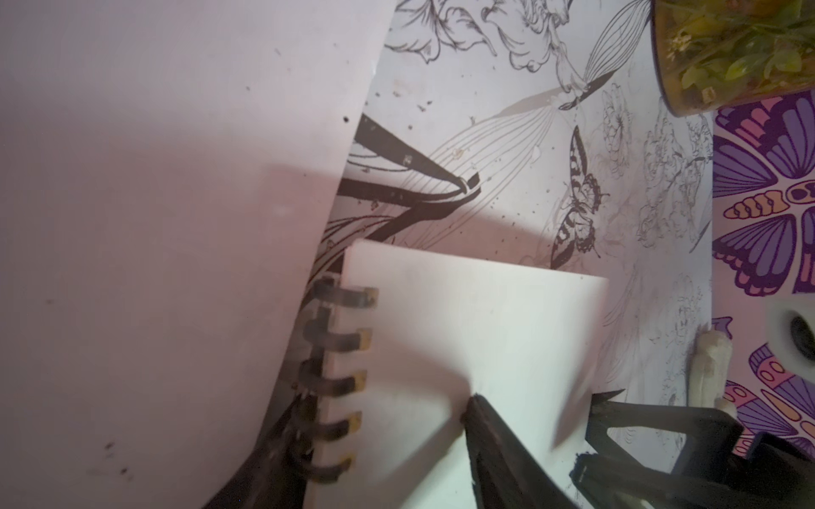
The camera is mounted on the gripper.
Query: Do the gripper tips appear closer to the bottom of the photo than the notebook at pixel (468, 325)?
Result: yes
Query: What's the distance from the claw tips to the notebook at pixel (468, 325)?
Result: 3.6 cm
